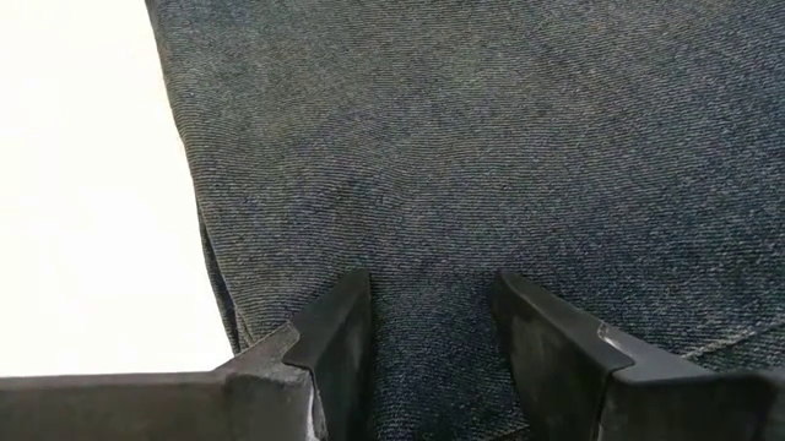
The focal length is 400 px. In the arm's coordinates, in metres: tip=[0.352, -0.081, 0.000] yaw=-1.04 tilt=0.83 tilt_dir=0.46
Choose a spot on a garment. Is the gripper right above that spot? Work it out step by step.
Garment: pixel (434, 141)
Going straight down, the gripper lands at: (432, 293)
Error right in the picture ~ 0.001 m
Error up in the picture ~ 0.045 m
Picture right, in the arm's axes = (cos(yaw), sin(yaw)) = (cos(-1.04), sin(-1.04)) = (0.506, -0.862)
Picture up, in the arm's axes = (-sin(yaw), cos(yaw)) = (0.862, 0.506)
Move = error right * picture right + error up * picture up = 0.001 * (0.506, -0.862) + 0.045 * (0.862, 0.506) = (0.039, 0.022) m
New position = tip + move = (0.352, -0.081) + (0.039, 0.022) = (0.391, -0.059) m
Length of the move = sqrt(0.039**2 + 0.022**2) = 0.045 m
Lined up (within 0.02 m)? 0.045 >= 0.02, so no
